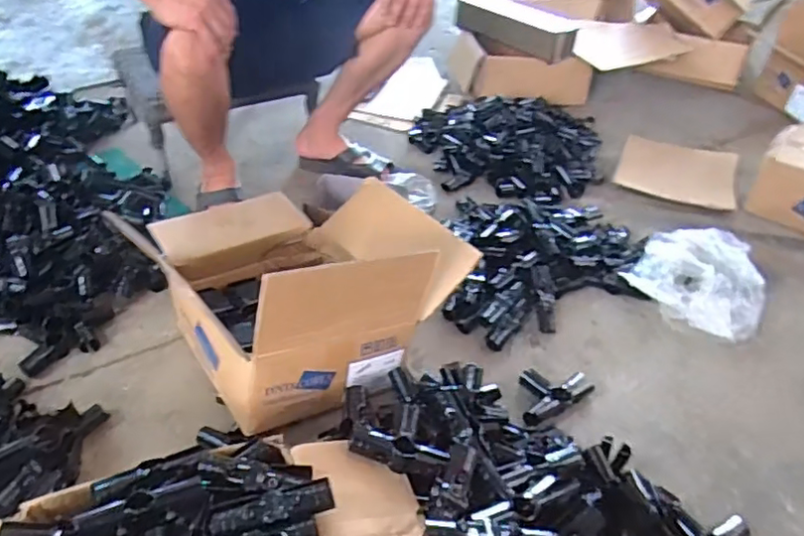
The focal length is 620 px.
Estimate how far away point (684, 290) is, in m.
1.121
